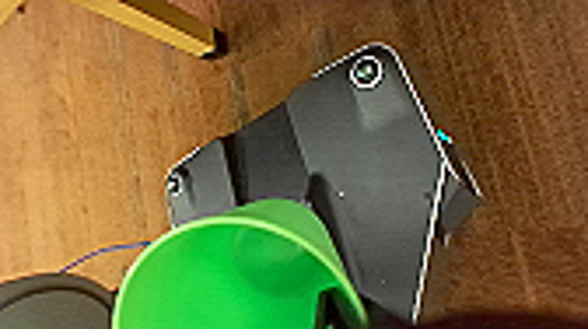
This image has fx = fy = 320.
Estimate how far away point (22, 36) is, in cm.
187.2
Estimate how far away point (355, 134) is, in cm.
55.4
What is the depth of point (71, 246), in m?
1.693
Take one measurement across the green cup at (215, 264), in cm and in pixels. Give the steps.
True span ≈ 9.2 cm
Opposite edges: (134, 264), (341, 264)
Span in pixels = 341 - 134 = 207 px
